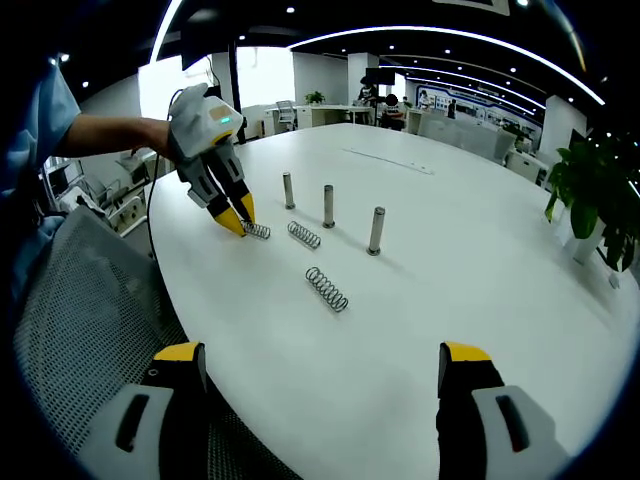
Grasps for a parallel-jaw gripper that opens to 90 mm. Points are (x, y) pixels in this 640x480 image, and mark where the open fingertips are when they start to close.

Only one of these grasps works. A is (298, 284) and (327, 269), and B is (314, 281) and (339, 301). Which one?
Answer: A

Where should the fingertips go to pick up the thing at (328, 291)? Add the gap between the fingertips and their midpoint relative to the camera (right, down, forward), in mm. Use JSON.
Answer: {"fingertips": [[311, 299], [340, 282]], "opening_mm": 35, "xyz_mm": [3, 42, 202]}

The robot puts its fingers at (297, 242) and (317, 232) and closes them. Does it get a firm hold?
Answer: Yes

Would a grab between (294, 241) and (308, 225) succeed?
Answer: No

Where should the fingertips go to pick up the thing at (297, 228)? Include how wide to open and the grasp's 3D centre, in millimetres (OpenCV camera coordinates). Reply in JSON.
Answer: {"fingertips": [[294, 239], [312, 229]], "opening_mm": 30, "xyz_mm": [-26, -17, 273]}

